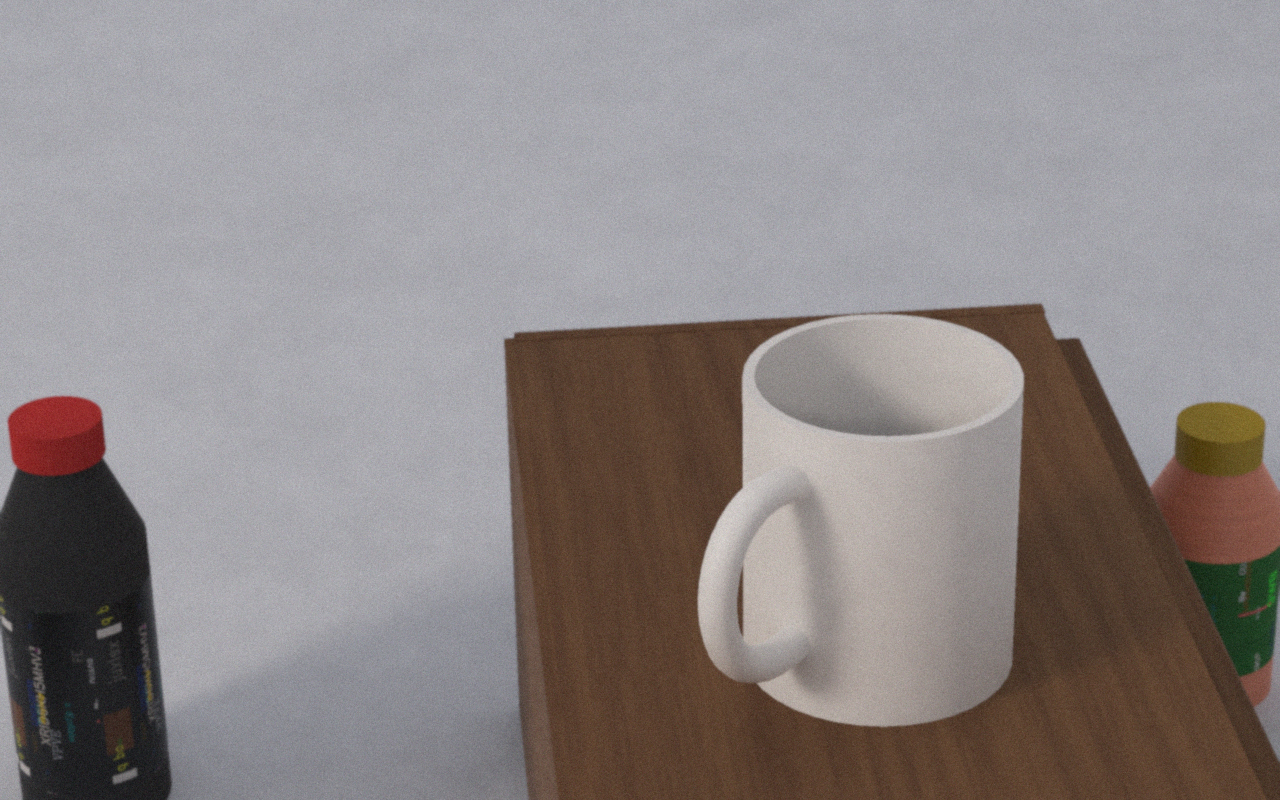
Distance of the bottle seen at (x=78, y=615) from the lens?
Options: 104.7cm | 187.2cm
104.7cm
Estimate the true distance between the spot at pixel (x=1001, y=452) and the spot at pixel (x=503, y=445).
Options: 76.1cm | 49.7cm | 116.5cm
49.7cm
The bottle seen at (x=78, y=615) to the mug seen at (x=871, y=522), how far?
Options: 181.3cm | 101.5cm | 56.8cm | 31.8cm
31.8cm
Checking: how far is the spot at pixel (x=1063, y=744) from the spot at pixel (x=397, y=150)?
Options: 46.1cm | 138.6cm | 79.9cm
79.9cm
How far from the camera would you say the mug seen at (x=871, y=522) is?
Options: 51.1cm | 84.2cm | 31.0cm
84.2cm
Between the spot at pixel (x=518, y=646) and the spot at pixel (x=397, y=150), how much farther out is the latter?
Options: 48.2cm | 89.5cm
48.2cm
Can you tell if the spot at pixel (x=1001, y=452) is more than 200cm away from the camera?
Options: Yes | No
No
Which sits further from the lens, the spot at pixel (x=910, y=114) or the spot at pixel (x=503, y=445)?
Options: the spot at pixel (x=910, y=114) | the spot at pixel (x=503, y=445)
the spot at pixel (x=910, y=114)
